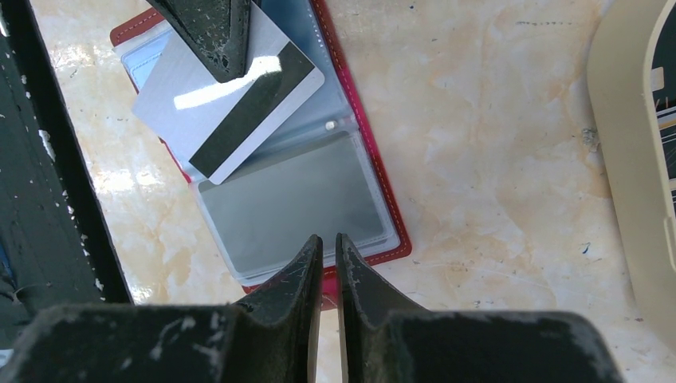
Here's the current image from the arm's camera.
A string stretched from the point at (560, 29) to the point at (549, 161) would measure 0.06 m.
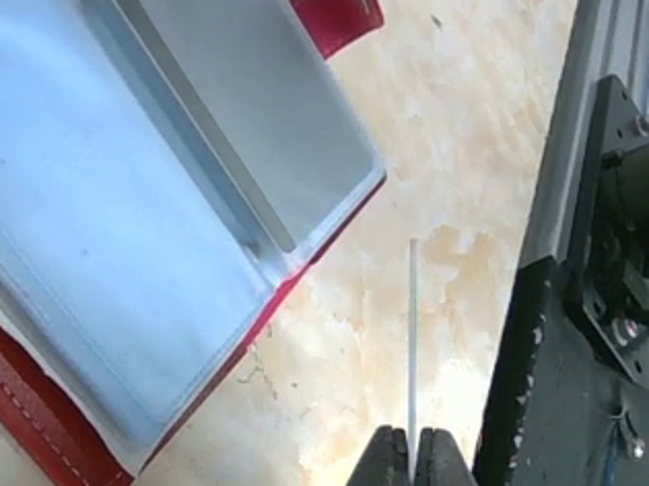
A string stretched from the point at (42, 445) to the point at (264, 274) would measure 0.08 m.
